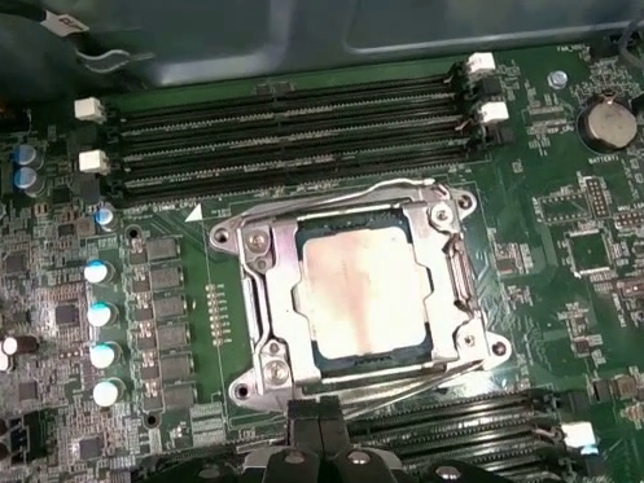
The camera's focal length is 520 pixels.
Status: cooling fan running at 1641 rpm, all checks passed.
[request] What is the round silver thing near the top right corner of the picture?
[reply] It is a coin cell battery sitting in its holder.
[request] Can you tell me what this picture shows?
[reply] It shows a green computer motherboard with a processor held in its socket, seen from above.
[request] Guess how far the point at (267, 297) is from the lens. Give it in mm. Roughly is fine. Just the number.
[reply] 182
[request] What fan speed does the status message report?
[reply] 1641 rpm
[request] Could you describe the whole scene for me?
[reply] A green circuit board lies inside a grey enclosure, with a metal-framed processor socket in the middle and long dark memory slots above and below it. Small electronic parts crowd the left and right sides, including a column of round capacitors on the left. Dark gripper fingers reach in from the bottom edge.
